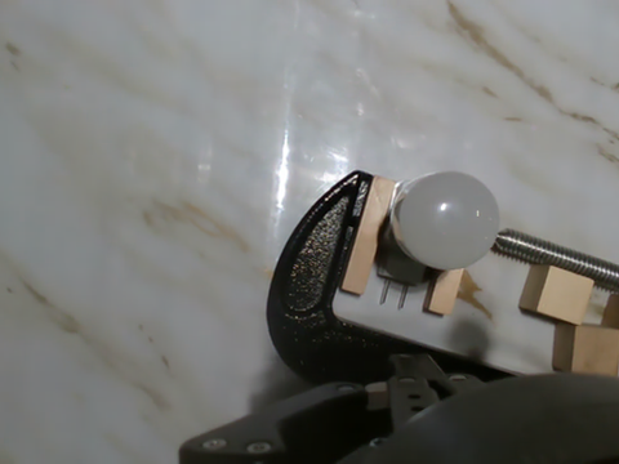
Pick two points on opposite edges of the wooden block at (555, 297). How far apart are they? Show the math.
Actual size ≈ 2.9 cm
Edges: (550, 315), (563, 271)
Size in the image = sqrt((563 - 550)^2 + (315 - 271)^2) = 46 px
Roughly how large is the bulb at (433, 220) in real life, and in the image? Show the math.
Actual size ≈ 5.2 cm
Edges: (391, 220), (498, 220)
Size in the image = 498 - 391 = 107 px
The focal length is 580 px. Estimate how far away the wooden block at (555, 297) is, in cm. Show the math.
Depth = focal length * actual size / size in the image = 580 * 2.9 / 46 = 36.6 cm
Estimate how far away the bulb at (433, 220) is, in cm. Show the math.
Depth = focal length * actual size / size in the image = 580 * 5.2 / 107 = 28.2 cm
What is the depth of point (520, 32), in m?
0.396
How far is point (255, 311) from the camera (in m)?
0.385
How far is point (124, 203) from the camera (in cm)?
38.6
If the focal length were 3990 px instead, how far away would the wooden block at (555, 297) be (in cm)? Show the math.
Depth = focal length * actual size / size in the image = 3990 * 2.9 / 46 = 251.5 cm
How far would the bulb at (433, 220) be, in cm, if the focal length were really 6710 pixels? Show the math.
Depth = focal length * actual size / size in the image = 6710 * 5.2 / 107 = 326.1 cm
